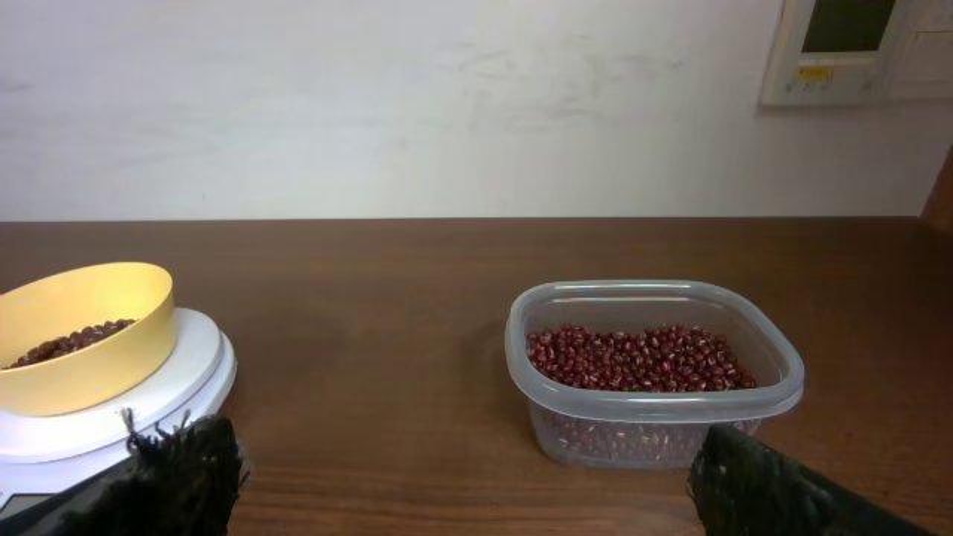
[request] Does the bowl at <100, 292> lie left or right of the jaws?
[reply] Left
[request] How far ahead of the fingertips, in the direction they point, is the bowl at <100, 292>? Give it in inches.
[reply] 9.4 inches
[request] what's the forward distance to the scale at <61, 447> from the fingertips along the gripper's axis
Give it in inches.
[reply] 5.1 inches
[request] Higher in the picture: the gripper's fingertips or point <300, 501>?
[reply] The gripper's fingertips
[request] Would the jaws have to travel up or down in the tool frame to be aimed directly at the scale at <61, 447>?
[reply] Down
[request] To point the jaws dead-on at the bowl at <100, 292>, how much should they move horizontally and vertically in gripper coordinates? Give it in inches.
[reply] Left 10.8 inches / down 3.6 inches
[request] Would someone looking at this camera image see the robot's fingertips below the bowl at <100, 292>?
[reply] Yes
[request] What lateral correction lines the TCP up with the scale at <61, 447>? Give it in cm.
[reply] Left 23.3 centimetres
